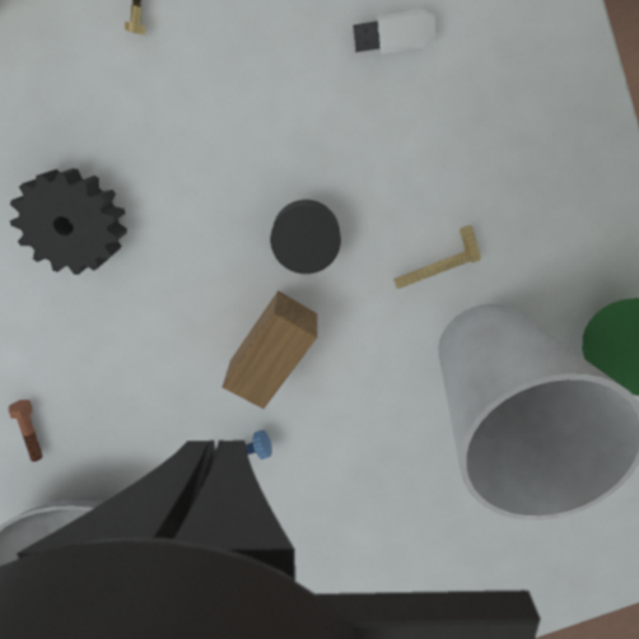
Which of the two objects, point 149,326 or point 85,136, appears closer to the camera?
point 85,136

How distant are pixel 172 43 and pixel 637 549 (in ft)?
1.613

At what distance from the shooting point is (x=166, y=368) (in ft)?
1.056

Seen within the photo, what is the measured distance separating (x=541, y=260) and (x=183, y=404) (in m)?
0.247

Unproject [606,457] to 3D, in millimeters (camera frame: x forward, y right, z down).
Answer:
(243, 143, 69)

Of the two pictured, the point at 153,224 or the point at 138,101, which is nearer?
the point at 138,101

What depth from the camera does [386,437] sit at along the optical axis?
1.142ft

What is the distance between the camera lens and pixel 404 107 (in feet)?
0.829

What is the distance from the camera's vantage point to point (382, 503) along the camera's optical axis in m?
0.376

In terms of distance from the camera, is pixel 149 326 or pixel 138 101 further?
pixel 149 326

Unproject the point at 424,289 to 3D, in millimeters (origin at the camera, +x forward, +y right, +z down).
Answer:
(298, 64, -18)

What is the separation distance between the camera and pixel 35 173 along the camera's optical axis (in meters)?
0.267

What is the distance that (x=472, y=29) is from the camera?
23.7cm

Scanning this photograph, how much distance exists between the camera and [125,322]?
30.7 cm

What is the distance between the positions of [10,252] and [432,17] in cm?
26.3

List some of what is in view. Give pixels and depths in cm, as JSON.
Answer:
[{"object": "ball", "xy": [637, 345], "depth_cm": 26.0}, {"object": "hex key", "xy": [446, 262], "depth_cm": 28.4}, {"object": "bolt", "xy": [260, 444], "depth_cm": 32.9}, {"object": "cup", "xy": [539, 427], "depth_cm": 28.3}, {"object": "block", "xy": [271, 350], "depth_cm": 27.9}, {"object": "cap", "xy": [306, 237], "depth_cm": 26.6}]

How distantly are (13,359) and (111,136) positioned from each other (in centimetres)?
16.2

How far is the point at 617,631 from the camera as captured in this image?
1678mm
